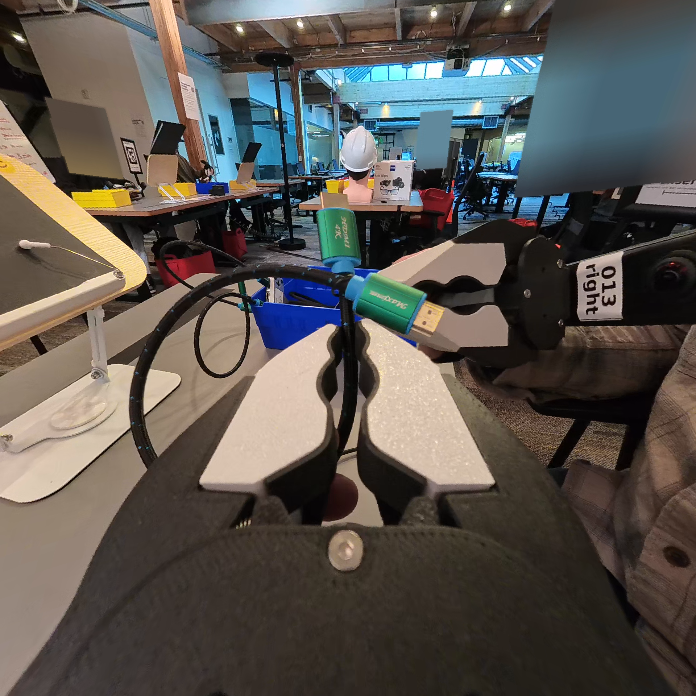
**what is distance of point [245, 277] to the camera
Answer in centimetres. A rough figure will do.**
14 cm

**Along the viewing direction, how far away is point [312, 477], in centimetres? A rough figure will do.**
7 cm

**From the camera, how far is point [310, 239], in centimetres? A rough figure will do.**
444 cm

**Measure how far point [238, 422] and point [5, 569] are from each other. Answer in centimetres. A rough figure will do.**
37 cm

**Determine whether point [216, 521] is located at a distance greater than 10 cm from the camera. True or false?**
false

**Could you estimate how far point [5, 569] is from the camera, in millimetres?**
258 mm

